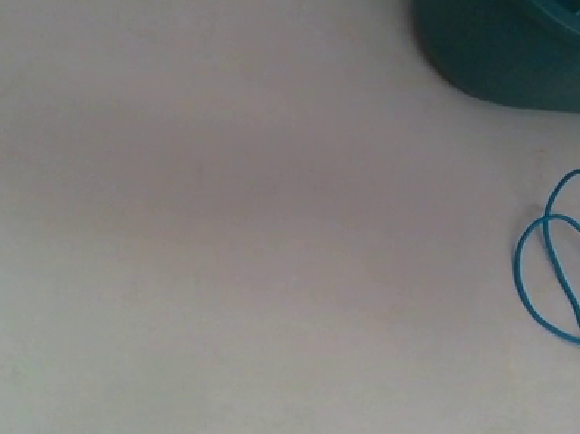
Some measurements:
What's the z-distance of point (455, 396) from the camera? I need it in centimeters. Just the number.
19.5

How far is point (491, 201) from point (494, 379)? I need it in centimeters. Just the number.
6.6

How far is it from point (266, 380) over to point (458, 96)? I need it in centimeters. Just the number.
13.3

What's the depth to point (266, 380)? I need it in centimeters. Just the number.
18.3

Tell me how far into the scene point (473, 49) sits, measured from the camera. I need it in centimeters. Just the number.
20.3

